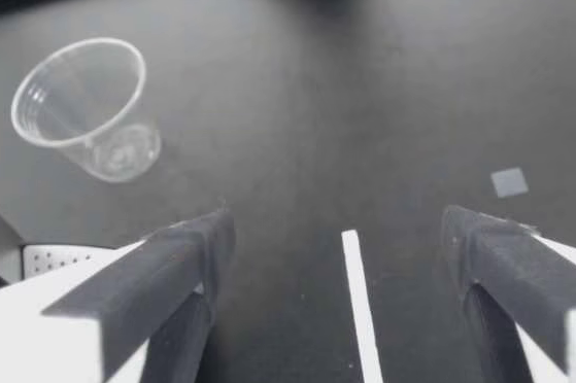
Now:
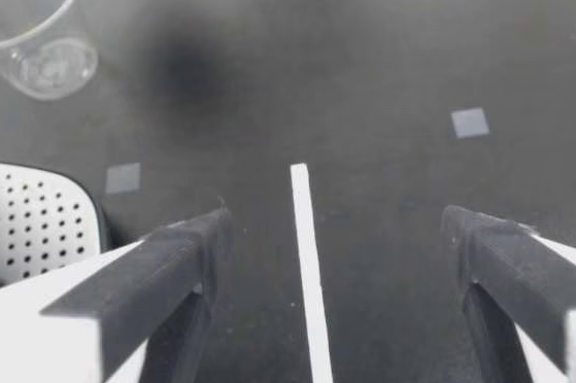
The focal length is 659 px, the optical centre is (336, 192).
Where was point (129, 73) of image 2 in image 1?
[190, 154]
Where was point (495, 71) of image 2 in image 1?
[530, 132]
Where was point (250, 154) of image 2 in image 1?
[304, 224]
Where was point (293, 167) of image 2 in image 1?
[343, 234]
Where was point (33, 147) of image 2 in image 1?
[107, 227]
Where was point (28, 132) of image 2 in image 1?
[102, 213]
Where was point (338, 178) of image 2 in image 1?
[387, 242]
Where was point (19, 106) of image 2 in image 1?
[93, 190]
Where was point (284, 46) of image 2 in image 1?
[330, 120]
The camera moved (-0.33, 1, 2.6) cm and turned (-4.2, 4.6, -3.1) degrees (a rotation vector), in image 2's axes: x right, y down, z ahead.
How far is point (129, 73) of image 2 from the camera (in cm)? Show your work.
Match in image 1: (190, 154)
Lens distortion: small
With the camera's turn undone = (190, 154) rotated by (4.2, -4.6, 3.1) degrees = (136, 94)
Disparity in y = 94 − 73 = 21 px
Pixels from centre = 94 − 192 = -98 px
Depth = (focal length × move down − pixels from centre × move ahead) ÷ disparity = (659 × 1 − (-98) × 2.6) ÷ 21 = (659 − (-254.8)) ÷ 21 = 913.8 ÷ 21 = 43.5 cm
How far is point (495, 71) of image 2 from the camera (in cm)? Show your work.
Match in image 1: (530, 132)
Lens distortion: small
With the camera's turn undone = (530, 132) rotated by (4.2, -4.6, 3.1) degrees = (479, 94)
Disparity in y = 94 − 71 = 23 px
Pixels from centre = 94 − 192 = -98 px
Depth = (focal length × move down − pixels from centre × move ahead) ÷ disparity = (659 × 1 − (-98) × 2.6) ÷ 23 = (659 − (-254.8)) ÷ 23 = 913.8 ÷ 23 = 39.7 cm
